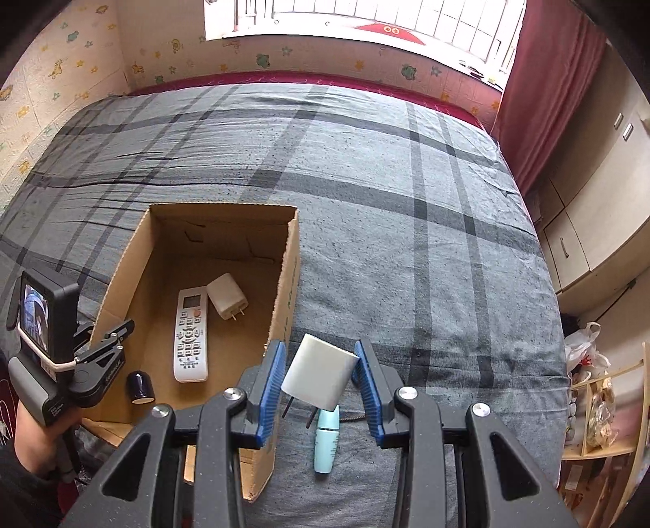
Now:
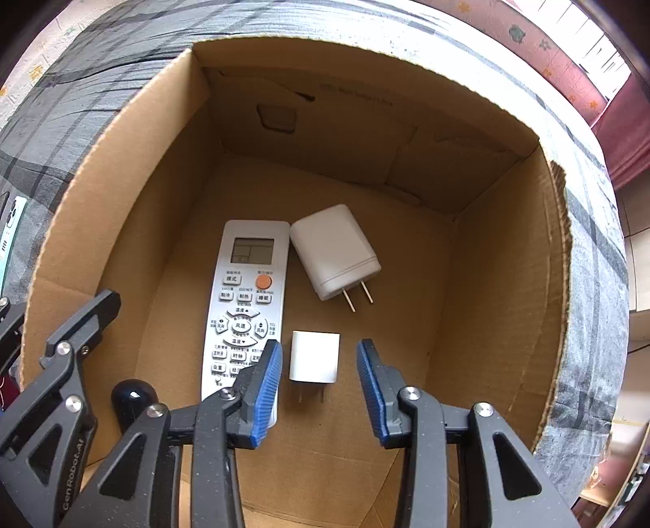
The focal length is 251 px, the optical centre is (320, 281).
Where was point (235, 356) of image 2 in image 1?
[187, 346]
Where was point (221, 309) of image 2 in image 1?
[180, 328]
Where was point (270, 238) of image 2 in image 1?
[199, 294]
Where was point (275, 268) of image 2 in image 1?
[202, 307]
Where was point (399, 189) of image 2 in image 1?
[260, 258]
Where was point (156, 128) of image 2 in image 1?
[143, 250]
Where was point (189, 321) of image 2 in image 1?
[167, 339]
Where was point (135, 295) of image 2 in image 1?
[140, 328]
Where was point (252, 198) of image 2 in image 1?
[191, 277]
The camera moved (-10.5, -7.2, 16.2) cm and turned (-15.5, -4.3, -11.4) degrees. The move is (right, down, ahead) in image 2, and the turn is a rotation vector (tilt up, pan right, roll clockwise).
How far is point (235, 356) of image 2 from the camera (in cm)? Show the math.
Match in image 1: (187, 346)
Lens distortion: too large to triangulate
Estimated depth: about 13.4 cm
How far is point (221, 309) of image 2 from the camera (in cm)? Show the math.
Match in image 1: (180, 328)
Lens distortion: too large to triangulate
Estimated depth: about 14.4 cm
